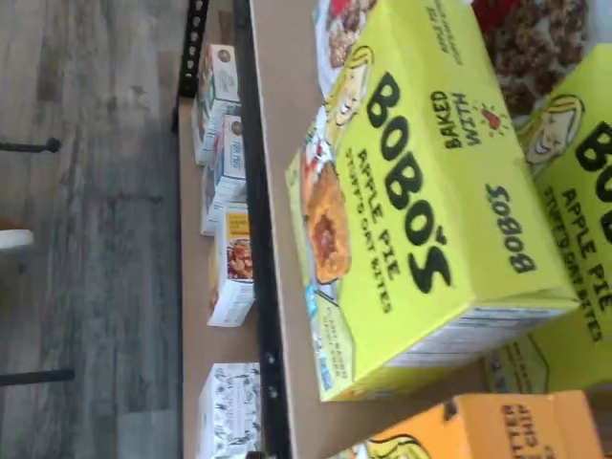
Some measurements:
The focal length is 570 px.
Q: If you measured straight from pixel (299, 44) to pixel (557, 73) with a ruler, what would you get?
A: Approximately 19.3 cm.
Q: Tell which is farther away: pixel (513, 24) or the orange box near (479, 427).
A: Pixel (513, 24) sits farther back.
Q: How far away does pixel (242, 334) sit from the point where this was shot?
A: 101.6 cm.
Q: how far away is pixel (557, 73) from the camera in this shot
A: The depth is 37.2 cm.
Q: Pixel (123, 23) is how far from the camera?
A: About 139.9 cm.
